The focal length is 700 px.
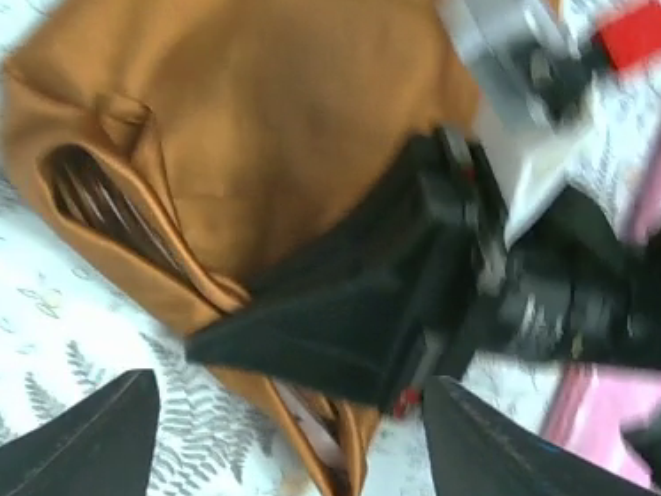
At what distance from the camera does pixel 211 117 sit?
11.20 inches

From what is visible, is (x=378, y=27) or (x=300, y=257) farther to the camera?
(x=378, y=27)

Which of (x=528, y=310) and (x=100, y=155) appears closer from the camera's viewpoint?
(x=100, y=155)

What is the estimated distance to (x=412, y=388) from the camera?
0.265 metres

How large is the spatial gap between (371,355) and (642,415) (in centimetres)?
35.3

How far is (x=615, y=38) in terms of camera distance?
0.197m

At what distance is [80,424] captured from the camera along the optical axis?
0.105m

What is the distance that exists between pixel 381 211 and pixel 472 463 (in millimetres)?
153

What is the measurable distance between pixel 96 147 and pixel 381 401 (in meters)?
0.144

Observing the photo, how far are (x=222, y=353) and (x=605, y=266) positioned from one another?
0.148 metres

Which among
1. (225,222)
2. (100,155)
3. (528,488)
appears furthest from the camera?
(225,222)

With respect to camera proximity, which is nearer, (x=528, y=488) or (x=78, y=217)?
(x=528, y=488)

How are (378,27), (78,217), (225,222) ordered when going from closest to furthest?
(78,217), (225,222), (378,27)

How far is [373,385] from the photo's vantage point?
27.6 cm

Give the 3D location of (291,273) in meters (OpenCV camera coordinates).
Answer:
(-0.015, 0.010, 0.269)

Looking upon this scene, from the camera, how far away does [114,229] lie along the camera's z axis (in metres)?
0.243

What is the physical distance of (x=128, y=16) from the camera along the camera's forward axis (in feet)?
0.810

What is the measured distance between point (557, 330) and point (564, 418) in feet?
0.788

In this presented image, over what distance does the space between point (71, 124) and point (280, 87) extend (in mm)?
104

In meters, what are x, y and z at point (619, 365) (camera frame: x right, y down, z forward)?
(0.111, 0.045, 0.269)

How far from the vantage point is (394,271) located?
0.238m

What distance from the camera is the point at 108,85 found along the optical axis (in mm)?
243

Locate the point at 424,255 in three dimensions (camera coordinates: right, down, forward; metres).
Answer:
(0.031, 0.003, 0.233)
